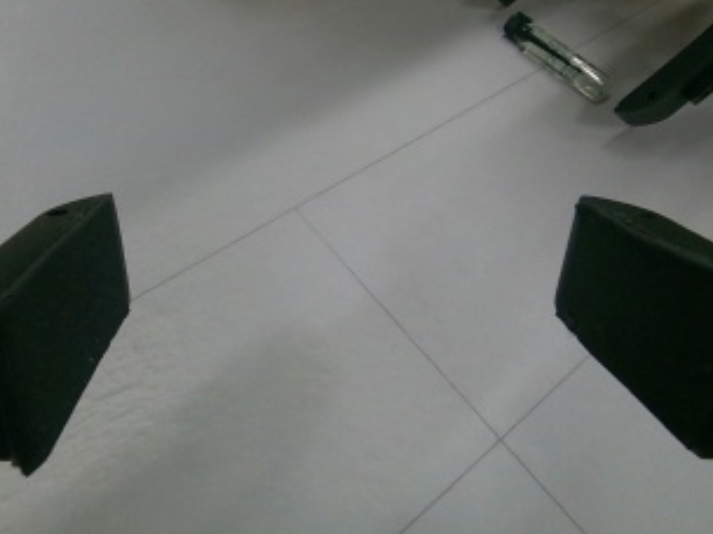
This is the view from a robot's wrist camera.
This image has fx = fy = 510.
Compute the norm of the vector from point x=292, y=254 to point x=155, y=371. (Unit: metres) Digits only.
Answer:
0.053
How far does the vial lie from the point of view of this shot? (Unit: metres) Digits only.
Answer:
0.222
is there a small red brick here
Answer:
no
